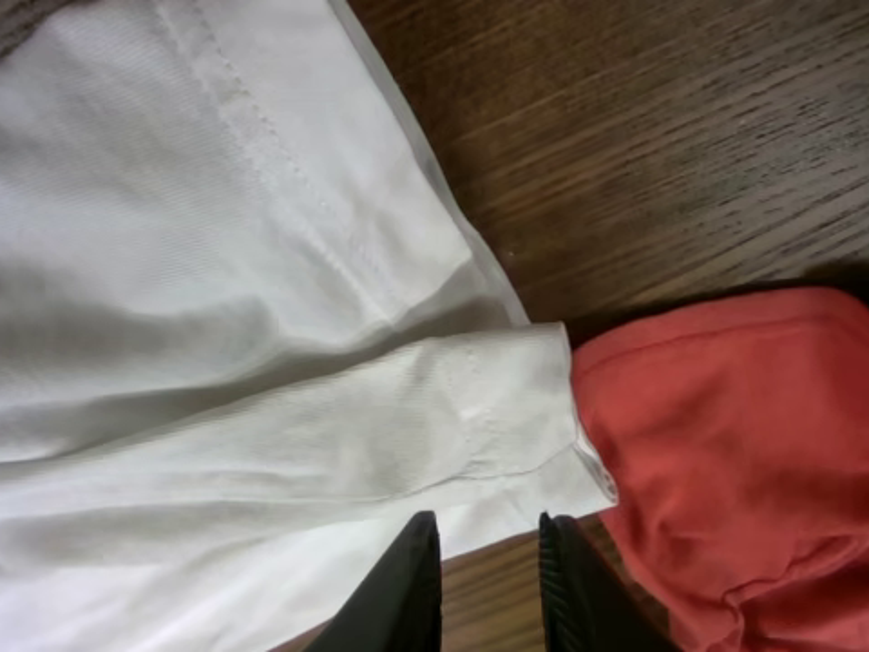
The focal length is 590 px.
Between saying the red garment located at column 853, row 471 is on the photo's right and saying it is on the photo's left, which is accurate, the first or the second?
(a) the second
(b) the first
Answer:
b
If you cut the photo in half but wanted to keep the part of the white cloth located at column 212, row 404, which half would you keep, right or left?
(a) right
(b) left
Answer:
b
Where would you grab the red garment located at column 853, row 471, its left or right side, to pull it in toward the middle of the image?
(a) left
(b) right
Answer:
a
